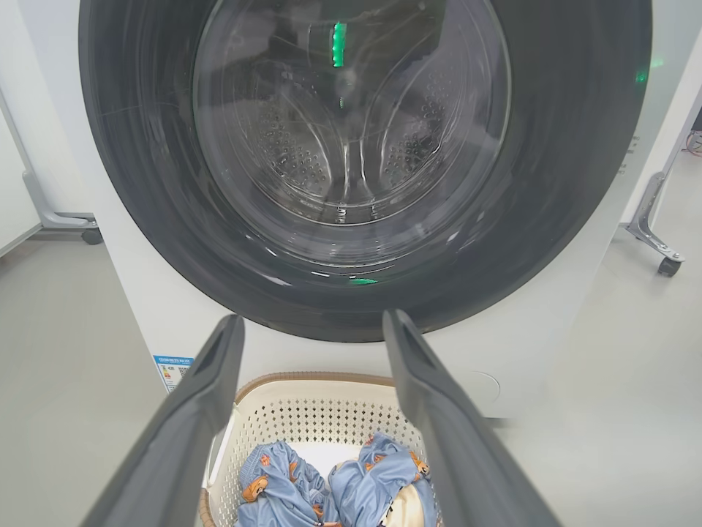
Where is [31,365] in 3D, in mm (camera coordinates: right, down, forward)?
(-665, 212, 655)

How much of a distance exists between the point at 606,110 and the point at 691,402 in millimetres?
673

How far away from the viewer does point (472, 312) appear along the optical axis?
443mm

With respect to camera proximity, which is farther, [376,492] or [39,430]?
[39,430]

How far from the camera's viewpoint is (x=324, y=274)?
436 millimetres

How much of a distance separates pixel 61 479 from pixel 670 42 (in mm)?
913

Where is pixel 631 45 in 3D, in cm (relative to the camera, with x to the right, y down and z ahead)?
(21.3, -16.6, 29.5)

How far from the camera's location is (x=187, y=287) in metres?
0.468

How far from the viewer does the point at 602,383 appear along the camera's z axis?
0.727 metres

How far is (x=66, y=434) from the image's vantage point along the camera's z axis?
21.45 inches

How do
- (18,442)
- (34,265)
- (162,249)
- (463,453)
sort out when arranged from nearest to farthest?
1. (463,453)
2. (162,249)
3. (18,442)
4. (34,265)

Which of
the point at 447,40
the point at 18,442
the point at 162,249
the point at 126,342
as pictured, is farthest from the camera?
the point at 126,342

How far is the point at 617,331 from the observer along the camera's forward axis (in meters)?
0.862

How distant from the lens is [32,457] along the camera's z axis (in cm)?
50.3

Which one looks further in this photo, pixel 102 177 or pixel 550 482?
pixel 550 482

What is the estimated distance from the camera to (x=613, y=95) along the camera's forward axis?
31.9 cm

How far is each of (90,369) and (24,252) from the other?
2.160ft

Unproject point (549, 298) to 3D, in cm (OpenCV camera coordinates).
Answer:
(24.8, 4.5, 48.0)

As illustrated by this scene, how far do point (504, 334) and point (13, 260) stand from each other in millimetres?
1324

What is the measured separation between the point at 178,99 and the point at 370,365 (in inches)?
16.45

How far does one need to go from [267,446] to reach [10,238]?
40.89 inches

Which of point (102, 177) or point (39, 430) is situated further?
point (39, 430)

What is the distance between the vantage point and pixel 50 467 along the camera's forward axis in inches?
19.53
